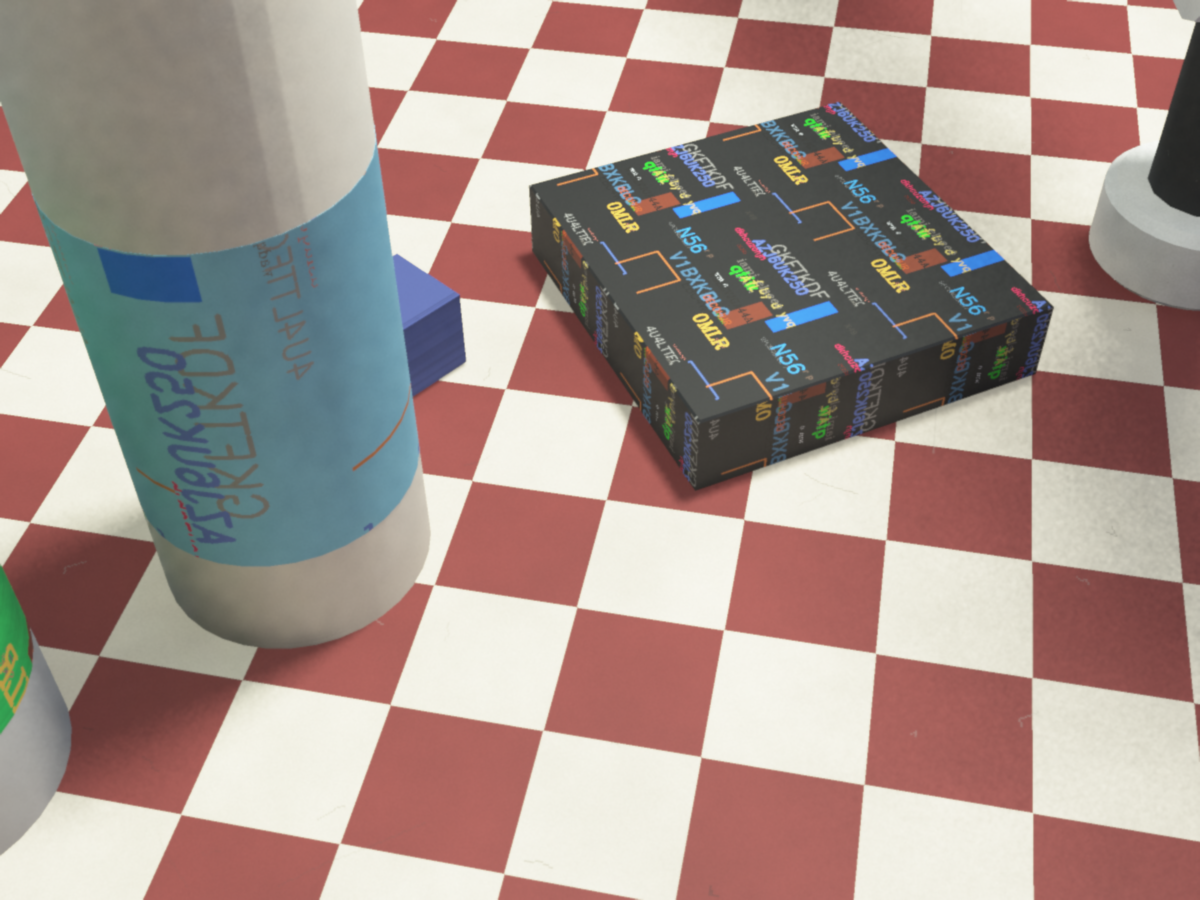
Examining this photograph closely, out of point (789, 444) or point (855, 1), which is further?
point (855, 1)

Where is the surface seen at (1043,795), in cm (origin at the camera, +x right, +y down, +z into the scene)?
(12.7, 9.9, 41.9)

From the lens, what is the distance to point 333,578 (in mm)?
442

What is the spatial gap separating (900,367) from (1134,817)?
6.61 inches

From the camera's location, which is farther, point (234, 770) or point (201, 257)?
point (234, 770)

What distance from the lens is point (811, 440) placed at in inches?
20.13

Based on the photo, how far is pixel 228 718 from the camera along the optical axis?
440mm

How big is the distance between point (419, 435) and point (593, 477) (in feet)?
0.217

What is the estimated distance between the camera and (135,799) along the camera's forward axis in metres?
0.421

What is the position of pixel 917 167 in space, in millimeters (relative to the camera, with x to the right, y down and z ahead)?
(139, -123, 637)

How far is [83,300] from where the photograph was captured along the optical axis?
372mm

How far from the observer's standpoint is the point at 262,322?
0.367m

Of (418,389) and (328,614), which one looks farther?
(418,389)

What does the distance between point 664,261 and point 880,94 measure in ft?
0.658

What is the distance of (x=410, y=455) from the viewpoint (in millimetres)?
447

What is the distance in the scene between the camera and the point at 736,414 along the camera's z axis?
48.4 centimetres

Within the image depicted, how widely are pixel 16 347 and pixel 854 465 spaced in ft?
1.049

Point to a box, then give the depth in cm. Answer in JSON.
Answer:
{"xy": [782, 290], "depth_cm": 52.6}
